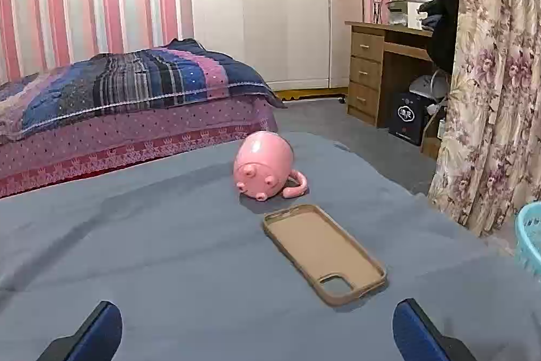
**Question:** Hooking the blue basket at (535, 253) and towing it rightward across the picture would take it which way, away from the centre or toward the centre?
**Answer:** away from the centre

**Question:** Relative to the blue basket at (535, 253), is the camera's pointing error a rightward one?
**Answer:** no

